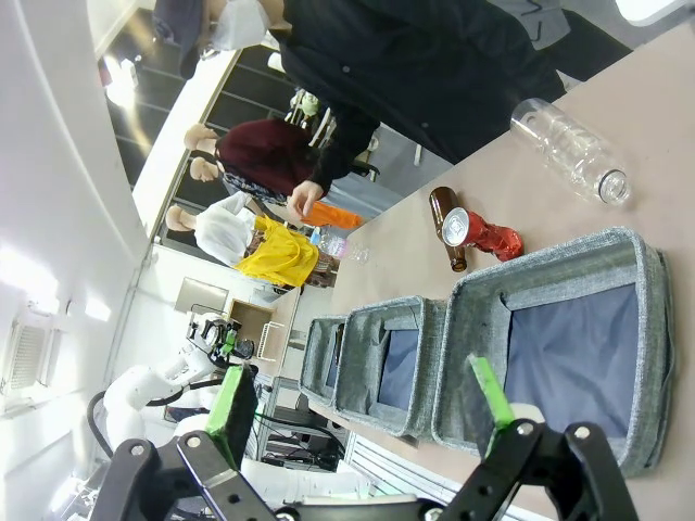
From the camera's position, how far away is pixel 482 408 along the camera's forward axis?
4.45 inches

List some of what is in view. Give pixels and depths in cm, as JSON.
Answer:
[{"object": "basket", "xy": [543, 277], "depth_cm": 43.6}, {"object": "red can", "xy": [483, 230], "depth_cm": 49.2}]

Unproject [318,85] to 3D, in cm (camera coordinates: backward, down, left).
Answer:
(-81.5, -41.1, 6.6)

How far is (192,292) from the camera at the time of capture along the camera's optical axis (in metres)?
5.47

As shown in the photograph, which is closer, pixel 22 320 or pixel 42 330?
pixel 22 320

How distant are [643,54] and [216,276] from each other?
5.85 metres

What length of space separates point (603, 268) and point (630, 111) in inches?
8.59

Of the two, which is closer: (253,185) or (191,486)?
(191,486)

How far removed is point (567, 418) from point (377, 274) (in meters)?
0.69

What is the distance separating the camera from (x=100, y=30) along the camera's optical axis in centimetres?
251.0

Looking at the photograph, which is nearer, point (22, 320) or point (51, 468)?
point (22, 320)

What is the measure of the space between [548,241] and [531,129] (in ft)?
0.53

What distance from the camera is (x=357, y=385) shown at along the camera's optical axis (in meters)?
0.81

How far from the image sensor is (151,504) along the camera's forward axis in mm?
82

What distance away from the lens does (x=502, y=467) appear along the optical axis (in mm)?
82

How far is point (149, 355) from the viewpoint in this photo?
504.4cm

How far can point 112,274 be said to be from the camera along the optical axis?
4070 mm

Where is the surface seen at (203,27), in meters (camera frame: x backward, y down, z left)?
(-0.623, -0.465, 0.279)
